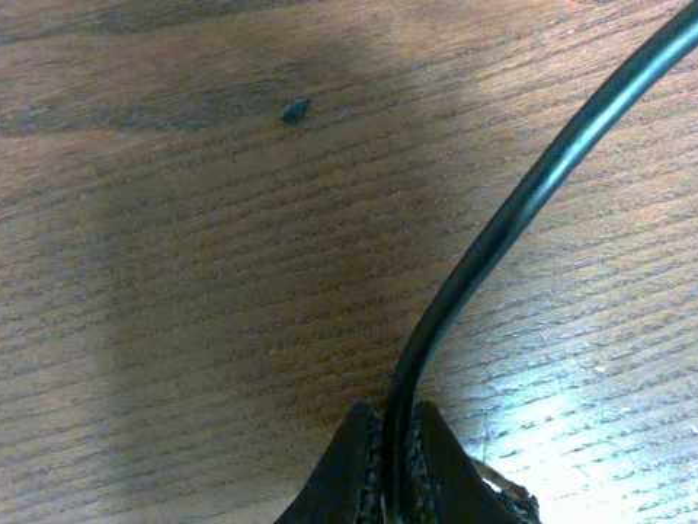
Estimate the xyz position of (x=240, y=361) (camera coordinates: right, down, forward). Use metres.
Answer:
(-0.022, 0.020, 0.099)

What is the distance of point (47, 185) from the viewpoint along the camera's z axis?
9.7 centimetres

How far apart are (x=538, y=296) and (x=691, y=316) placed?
0.113ft

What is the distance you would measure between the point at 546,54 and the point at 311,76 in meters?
0.047

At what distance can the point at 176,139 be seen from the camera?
0.096m

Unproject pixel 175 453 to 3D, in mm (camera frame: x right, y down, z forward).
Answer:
(-36, 40, 101)

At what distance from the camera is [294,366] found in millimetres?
99

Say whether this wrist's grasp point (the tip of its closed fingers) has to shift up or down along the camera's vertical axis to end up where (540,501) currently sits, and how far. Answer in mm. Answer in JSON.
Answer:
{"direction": "down", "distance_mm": 18}

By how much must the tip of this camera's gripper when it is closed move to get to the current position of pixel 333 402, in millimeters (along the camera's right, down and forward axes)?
(-11, -5, 4)

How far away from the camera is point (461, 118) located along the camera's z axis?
0.093 meters

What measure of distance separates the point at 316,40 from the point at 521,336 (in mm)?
73

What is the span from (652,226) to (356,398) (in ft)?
0.236

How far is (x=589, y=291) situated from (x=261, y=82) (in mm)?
80

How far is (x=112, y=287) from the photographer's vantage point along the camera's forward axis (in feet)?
0.323

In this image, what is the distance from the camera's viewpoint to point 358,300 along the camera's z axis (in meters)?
0.097

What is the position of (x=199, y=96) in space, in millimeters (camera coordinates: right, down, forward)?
(-29, -32, 95)

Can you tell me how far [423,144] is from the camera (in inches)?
3.71

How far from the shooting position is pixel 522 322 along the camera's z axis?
0.316ft

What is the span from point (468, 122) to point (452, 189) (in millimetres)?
14

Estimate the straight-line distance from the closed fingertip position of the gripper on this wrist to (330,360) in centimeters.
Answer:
1.8

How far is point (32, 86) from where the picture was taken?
9.6 cm

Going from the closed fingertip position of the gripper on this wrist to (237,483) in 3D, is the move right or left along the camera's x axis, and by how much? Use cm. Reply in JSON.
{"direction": "left", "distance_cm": 3.1}
